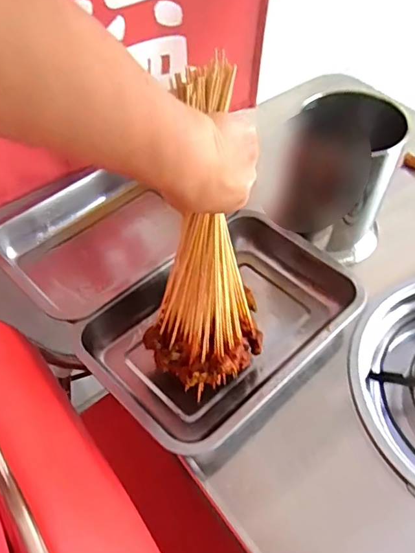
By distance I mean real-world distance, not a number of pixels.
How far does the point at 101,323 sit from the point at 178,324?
0.125 metres

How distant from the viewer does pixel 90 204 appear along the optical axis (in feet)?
2.430

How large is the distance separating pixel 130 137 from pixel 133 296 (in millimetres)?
318

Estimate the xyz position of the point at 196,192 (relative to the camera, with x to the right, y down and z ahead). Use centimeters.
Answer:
(-0.9, -6.1, 37.4)

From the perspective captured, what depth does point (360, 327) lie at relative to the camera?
0.631m

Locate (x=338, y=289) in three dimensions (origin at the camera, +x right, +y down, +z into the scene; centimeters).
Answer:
(16.2, 1.7, 63.0)

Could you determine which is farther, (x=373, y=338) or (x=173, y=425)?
(x=373, y=338)

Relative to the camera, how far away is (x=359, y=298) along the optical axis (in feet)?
1.946

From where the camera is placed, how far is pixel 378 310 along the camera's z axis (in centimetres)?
65.0

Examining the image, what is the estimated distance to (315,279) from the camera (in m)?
0.652

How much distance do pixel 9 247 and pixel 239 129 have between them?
0.415 m

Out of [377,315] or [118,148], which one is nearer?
[118,148]

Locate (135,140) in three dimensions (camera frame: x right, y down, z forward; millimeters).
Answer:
(-44, -81, 305)

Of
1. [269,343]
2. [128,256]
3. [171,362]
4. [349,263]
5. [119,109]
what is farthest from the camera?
[128,256]

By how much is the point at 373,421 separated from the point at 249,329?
6.98 inches

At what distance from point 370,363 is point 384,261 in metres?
0.168

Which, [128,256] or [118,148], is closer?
[118,148]

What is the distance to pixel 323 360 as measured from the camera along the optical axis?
639 millimetres

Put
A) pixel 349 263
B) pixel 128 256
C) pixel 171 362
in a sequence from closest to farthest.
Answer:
pixel 171 362 < pixel 349 263 < pixel 128 256

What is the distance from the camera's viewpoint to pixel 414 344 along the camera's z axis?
2.263 feet

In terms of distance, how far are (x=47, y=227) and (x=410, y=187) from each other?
1.811 ft

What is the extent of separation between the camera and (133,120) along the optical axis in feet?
0.975

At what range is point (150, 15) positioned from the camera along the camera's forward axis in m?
0.689
